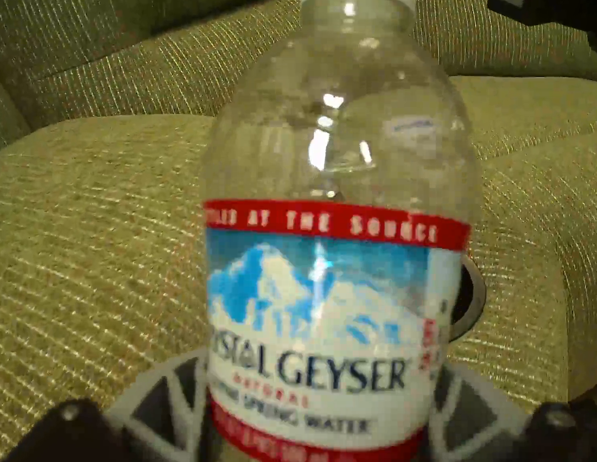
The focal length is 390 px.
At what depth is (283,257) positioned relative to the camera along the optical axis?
0.072m

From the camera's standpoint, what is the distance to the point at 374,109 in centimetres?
8.3

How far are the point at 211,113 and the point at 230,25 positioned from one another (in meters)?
0.144

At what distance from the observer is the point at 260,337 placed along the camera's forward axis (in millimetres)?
74

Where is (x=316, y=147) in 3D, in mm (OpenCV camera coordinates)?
(4, -18, 81)

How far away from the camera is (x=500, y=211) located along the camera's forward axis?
408 mm

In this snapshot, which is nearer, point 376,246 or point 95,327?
point 376,246

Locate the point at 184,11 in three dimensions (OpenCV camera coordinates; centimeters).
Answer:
(-16.4, -31.3, 53.4)

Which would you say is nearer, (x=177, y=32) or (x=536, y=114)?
(x=177, y=32)

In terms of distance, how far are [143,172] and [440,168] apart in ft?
0.759

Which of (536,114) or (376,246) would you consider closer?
(376,246)

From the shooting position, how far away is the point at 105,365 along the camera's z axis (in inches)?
6.65

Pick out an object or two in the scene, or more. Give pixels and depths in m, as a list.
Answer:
- red-white-blue label [321,304]: 0.070 m

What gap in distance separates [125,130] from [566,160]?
0.514 m

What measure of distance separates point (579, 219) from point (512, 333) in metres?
0.259

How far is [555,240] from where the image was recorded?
0.388m

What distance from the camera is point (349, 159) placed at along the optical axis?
7.9cm

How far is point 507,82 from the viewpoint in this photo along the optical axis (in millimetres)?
701
